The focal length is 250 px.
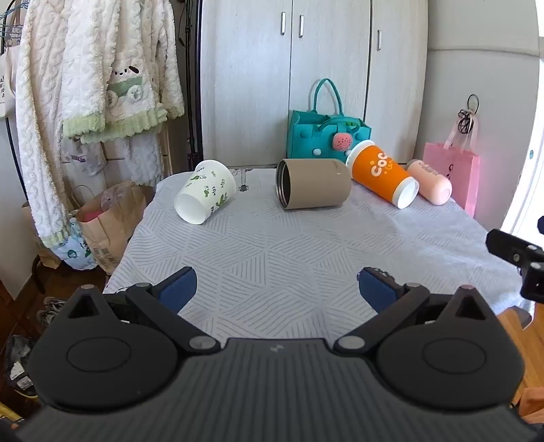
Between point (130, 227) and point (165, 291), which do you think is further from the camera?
point (130, 227)

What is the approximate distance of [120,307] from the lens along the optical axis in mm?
79

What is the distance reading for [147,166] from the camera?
914 mm

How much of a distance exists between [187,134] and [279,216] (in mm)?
983

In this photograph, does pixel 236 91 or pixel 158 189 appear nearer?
pixel 158 189

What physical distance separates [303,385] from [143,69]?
737 mm

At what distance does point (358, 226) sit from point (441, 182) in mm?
217

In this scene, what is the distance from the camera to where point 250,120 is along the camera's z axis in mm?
939

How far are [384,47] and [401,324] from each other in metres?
1.175

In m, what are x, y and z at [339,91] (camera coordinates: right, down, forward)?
(0.267, -0.488, 0.941)

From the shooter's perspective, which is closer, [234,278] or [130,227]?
[234,278]

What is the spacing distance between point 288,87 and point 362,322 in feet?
2.957

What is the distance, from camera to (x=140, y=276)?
9.48 inches

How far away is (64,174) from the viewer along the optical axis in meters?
0.973

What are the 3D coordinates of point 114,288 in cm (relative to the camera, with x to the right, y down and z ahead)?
(-16.8, 8.1, 21.8)

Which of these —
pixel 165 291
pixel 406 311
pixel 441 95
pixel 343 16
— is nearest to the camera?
pixel 406 311

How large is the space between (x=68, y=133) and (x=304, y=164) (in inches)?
21.21

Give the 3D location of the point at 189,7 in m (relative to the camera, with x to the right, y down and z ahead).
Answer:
(-0.387, -0.927, 0.833)

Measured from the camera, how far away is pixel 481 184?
71.9 cm

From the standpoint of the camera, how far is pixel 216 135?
3.089 feet

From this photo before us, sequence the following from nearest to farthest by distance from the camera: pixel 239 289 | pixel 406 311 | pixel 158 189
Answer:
pixel 406 311
pixel 239 289
pixel 158 189

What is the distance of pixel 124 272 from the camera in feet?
0.784

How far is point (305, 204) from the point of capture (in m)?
0.366
